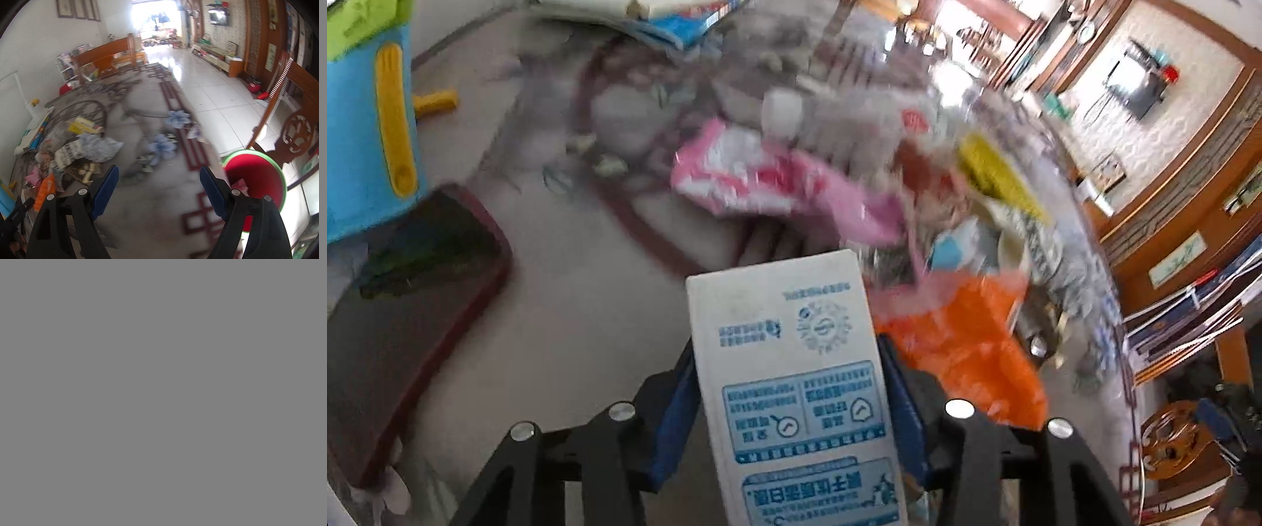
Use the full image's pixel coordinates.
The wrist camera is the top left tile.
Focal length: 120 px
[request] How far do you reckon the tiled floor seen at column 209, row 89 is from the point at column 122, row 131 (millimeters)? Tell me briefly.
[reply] About 1809 millimeters apart.
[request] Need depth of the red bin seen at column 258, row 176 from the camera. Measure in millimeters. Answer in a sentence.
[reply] That's 297 millimeters.
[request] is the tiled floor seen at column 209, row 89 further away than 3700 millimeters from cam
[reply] no
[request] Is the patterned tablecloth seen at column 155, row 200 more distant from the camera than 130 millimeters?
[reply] yes
